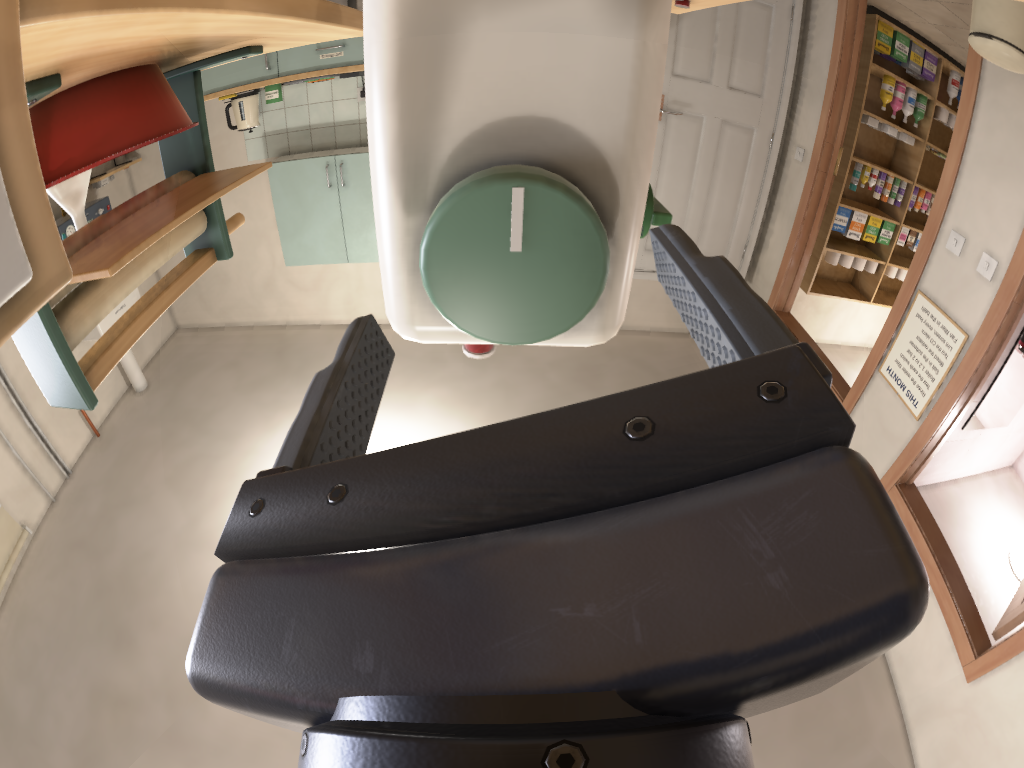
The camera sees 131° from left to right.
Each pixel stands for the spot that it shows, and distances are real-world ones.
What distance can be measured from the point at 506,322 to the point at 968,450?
326.5 cm

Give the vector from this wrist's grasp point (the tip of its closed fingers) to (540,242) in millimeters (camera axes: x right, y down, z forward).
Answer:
(11, -21, 9)

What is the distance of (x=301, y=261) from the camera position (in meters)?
2.405

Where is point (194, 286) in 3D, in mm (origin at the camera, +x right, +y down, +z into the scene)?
(-2328, -715, 2663)

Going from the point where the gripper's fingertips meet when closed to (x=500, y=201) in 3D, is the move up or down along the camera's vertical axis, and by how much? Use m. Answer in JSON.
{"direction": "up", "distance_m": 0.034}

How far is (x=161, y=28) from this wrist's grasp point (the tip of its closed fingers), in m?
0.301

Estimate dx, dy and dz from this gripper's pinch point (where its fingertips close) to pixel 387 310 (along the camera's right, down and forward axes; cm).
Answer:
(-6.2, -0.5, 6.1)

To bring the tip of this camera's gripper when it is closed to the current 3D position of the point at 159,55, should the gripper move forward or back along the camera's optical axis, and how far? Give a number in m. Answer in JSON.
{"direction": "forward", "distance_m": 0.089}

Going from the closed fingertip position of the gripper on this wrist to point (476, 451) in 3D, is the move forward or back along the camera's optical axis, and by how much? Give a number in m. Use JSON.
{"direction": "back", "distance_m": 0.084}

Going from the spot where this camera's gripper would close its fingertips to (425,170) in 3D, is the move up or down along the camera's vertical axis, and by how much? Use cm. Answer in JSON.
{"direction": "up", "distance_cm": 5.3}

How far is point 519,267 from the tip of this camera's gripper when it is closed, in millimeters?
21

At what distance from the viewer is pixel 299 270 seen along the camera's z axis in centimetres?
265.2

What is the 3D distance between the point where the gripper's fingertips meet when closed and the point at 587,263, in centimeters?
3.6

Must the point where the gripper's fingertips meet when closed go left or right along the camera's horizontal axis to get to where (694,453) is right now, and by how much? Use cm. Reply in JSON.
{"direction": "right", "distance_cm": 2.4}

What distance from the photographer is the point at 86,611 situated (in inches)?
46.34

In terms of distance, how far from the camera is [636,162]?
0.530 feet

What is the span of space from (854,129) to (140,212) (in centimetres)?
305.1

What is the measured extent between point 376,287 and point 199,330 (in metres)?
1.552

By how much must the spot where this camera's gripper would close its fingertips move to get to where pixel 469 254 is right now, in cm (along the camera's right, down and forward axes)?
(-1.6, -1.8, 1.2)

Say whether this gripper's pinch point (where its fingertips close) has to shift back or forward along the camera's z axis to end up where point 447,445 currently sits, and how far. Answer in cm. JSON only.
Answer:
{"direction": "back", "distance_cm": 8.1}
